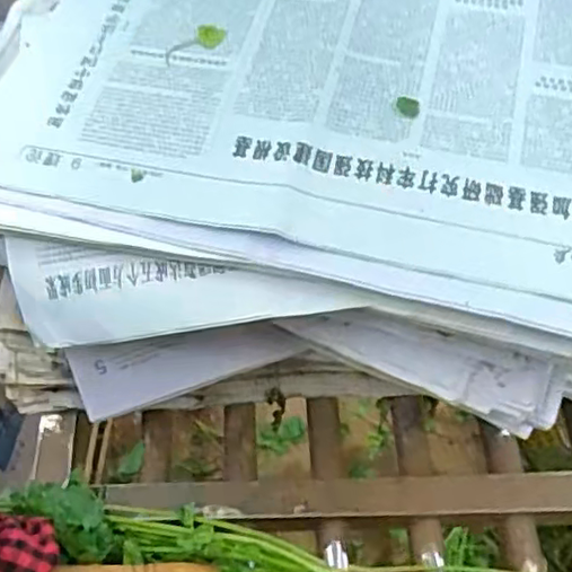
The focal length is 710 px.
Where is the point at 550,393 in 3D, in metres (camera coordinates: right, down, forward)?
(0.151, 0.063, 0.414)

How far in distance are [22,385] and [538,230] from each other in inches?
13.42

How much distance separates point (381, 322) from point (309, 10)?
0.225 m

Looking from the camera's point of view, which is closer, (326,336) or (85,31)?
(326,336)

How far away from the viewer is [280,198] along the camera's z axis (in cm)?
41.2

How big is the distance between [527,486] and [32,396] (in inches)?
13.04

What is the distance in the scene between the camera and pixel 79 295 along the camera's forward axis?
0.410 metres

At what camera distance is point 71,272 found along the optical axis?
1.345 ft

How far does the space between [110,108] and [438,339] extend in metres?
0.249

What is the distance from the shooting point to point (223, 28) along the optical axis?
19.00 inches

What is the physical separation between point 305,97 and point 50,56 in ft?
0.591

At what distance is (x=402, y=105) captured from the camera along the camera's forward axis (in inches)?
17.87

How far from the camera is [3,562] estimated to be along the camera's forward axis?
337mm

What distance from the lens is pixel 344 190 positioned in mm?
421

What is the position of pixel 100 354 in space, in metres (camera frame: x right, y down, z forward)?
(-0.119, 0.045, 0.447)

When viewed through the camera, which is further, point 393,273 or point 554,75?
point 554,75

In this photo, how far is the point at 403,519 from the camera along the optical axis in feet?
1.454

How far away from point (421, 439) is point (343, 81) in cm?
24.0

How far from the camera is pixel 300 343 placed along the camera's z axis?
0.447 metres

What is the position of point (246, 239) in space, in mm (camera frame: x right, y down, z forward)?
(-23, -25, 402)
